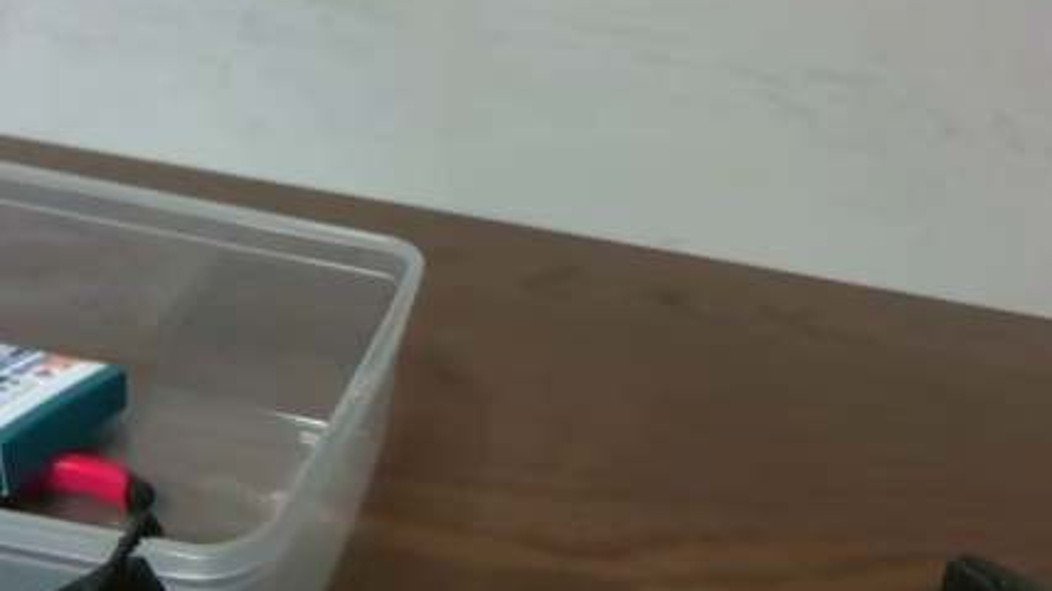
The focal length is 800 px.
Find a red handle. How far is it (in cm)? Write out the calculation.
Pixel: (87, 478)
Endpoints: (55, 463), (154, 506)
Span in pixels = √((154 − 55)² + (506 − 463)²) = 108 px
True span ≈ 4.2 cm
Depth = focal length × true span / span in pixels = 800 × 4.2 / 108 = 31.1 cm
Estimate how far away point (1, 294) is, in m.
0.370
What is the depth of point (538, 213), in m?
0.615
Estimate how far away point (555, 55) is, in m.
0.555
